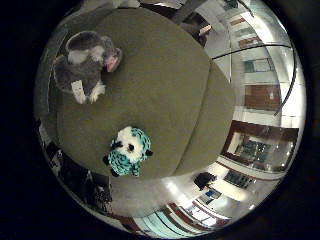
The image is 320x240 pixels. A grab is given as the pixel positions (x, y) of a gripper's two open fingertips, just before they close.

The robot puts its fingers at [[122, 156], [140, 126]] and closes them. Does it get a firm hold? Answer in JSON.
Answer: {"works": true}

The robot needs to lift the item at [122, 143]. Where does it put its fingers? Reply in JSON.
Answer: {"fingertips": [[114, 149], [152, 143]]}

